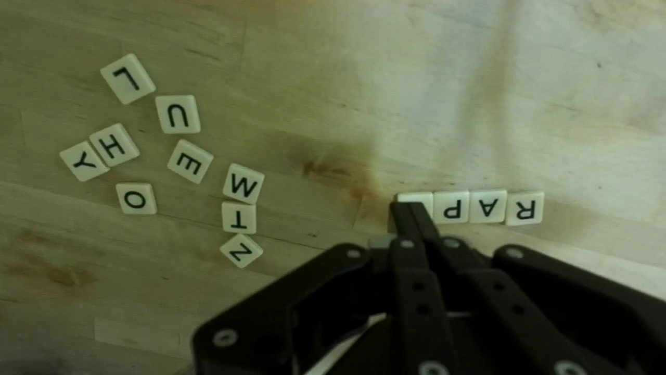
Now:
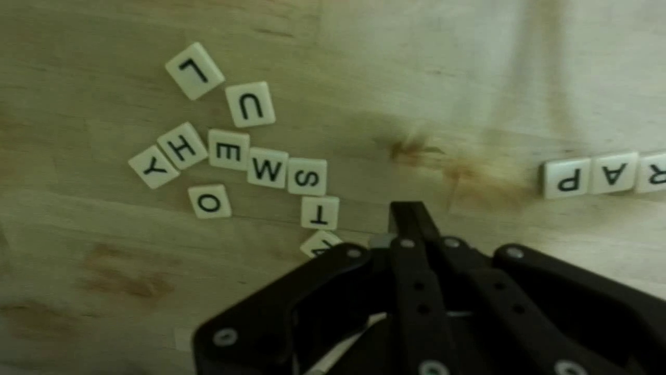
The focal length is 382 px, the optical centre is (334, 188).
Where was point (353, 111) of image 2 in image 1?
[270, 130]
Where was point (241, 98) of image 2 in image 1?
[169, 108]
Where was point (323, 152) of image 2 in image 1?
[242, 163]
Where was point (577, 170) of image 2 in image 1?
[459, 200]
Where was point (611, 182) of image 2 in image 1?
[486, 214]
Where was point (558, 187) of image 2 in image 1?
[444, 214]
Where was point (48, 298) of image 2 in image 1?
out of view
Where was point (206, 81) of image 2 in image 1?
[138, 89]
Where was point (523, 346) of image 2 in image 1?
on the gripper
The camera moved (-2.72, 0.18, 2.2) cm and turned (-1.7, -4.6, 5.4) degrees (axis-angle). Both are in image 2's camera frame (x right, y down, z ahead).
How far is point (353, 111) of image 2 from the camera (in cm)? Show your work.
Same point in image 1: (270, 130)
Lens distortion: small
Without the rotation = (270, 130) rotated by (1.7, 4.6, -5.4) degrees = (295, 124)
Disparity in x = 295 - 353 = -58 px
Pixels from centre = 295 - 334 = -39 px
Depth = (focal length · move right - pixels from centre · move ahead) / disparity = (382 · (-2.72) - (-39) · 2.2) / (-58) = (-1039.04 - (-85.8)) / (-58) = -953.24 / (-58) = 16.4 cm
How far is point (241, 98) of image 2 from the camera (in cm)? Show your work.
Same point in image 1: (169, 108)
Lens distortion: small
Without the rotation = (169, 108) rotated by (1.7, 4.6, -5.4) degrees = (196, 113)
Disparity in x = 196 - 241 = -45 px
Pixels from centre = 196 - 334 = -138 px
Depth = (focal length · move right - pixels from centre · move ahead) / disparity = (382 · (-2.72) - (-138) · 2.2) / (-45) = (-1039.04 - (-303.6)) / (-45) = -735.44 / (-45) = 16.3 cm
